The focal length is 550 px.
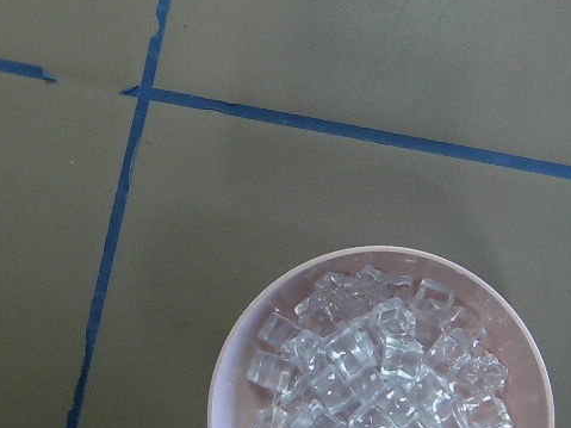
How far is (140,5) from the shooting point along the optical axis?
44.9 cm

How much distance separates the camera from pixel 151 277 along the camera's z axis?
1.430ft

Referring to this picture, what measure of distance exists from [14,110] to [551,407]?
442 millimetres

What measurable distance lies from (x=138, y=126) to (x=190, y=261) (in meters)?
0.11

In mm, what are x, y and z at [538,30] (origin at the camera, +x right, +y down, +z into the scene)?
(193, -141, 413)

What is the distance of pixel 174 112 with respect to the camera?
441mm

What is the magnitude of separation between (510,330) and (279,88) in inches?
9.62

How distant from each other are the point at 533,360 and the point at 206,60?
319 millimetres

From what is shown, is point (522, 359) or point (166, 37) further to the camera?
point (166, 37)

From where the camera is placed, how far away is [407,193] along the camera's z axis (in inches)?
16.44

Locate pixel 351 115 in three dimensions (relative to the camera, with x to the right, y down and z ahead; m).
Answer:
(0.051, -0.077, 0.425)

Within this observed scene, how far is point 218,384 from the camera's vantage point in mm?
336

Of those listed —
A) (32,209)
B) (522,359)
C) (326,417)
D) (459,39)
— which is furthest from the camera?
(32,209)

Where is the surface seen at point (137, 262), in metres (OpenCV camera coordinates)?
(-0.115, 0.038, 0.438)

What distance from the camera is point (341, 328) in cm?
37.1

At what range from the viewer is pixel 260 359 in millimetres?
377

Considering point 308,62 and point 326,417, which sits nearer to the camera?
point 326,417

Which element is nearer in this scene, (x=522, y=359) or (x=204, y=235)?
(x=522, y=359)

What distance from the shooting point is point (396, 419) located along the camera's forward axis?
352 mm

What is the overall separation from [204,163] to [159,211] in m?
0.05

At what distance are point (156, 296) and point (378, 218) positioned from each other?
0.18 metres

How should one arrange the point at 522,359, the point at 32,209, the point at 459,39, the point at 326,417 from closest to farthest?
the point at 522,359 → the point at 326,417 → the point at 459,39 → the point at 32,209

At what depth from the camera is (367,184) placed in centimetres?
42.1
